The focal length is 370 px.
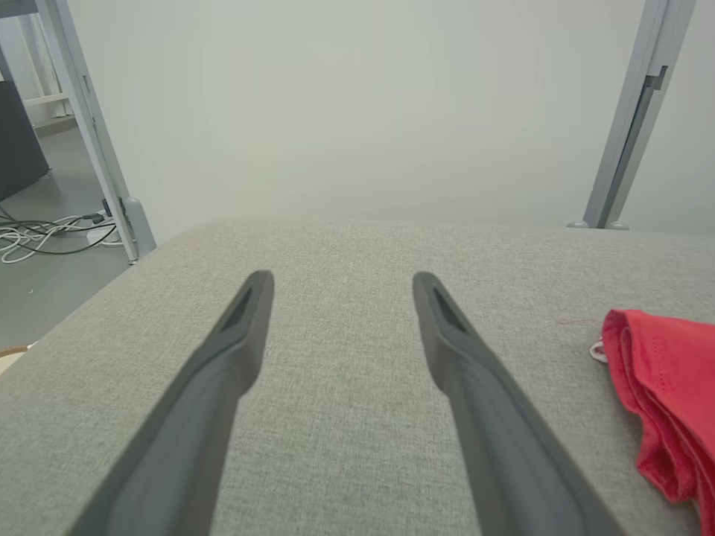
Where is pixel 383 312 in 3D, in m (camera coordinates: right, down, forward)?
(0.020, 0.033, 0.278)

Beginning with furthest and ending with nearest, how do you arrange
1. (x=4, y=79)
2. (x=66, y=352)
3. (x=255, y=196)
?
(x=4, y=79), (x=255, y=196), (x=66, y=352)

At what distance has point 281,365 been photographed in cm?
23.8

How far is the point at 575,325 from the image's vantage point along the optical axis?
10.04 inches

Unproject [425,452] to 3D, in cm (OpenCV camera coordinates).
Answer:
(3.4, 9.3, 18.6)

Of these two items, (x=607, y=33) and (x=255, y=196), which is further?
(x=255, y=196)

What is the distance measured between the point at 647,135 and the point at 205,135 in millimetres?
822

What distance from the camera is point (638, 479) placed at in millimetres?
169

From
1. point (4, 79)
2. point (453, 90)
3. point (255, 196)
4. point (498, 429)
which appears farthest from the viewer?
point (4, 79)

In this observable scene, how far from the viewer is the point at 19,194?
5.456 feet

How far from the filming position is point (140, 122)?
77.2 centimetres

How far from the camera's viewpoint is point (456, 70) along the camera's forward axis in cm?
59.0

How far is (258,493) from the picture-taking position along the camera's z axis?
174 millimetres

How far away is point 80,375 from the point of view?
24.7 centimetres

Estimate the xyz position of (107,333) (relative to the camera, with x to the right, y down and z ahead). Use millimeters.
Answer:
(-197, 52, 283)

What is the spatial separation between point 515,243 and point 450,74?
376mm

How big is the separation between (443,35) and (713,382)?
0.581m

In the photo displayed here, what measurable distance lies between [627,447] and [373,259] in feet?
0.750

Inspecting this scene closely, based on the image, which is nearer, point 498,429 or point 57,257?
point 498,429

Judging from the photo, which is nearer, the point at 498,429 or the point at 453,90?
the point at 498,429

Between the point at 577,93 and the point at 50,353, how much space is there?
749 millimetres

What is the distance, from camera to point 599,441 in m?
0.186

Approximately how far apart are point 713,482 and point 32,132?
2.460 meters
